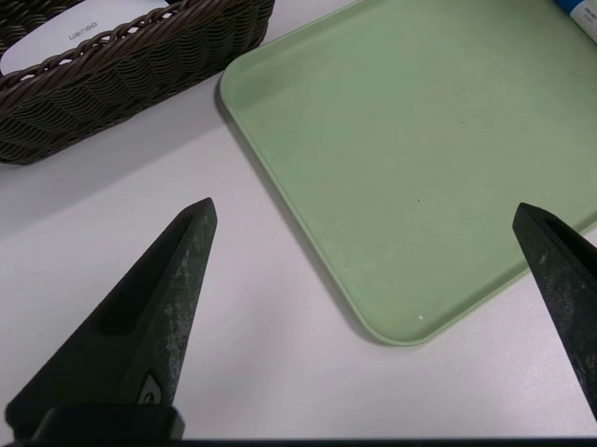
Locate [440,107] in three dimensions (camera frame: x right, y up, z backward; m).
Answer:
(0.119, 0.097, -0.325)

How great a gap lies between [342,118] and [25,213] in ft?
0.850

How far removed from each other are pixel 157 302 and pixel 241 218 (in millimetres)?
229

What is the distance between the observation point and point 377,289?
0.282m

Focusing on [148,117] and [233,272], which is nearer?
[233,272]

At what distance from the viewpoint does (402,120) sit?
12.76 inches

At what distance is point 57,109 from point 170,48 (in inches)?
3.37

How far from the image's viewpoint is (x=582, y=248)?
0.294 feet

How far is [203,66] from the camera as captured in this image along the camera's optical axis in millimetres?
331

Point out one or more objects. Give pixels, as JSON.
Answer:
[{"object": "flat white case", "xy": [79, 31]}]

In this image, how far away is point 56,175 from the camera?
1.099 feet

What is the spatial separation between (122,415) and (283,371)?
0.733 ft

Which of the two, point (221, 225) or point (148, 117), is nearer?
point (221, 225)

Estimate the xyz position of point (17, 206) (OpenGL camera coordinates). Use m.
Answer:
(-0.218, 0.013, -0.328)

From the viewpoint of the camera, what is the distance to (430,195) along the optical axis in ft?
0.989

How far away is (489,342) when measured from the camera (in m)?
0.265

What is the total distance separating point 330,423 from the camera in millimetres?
258

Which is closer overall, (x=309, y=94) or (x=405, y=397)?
(x=405, y=397)
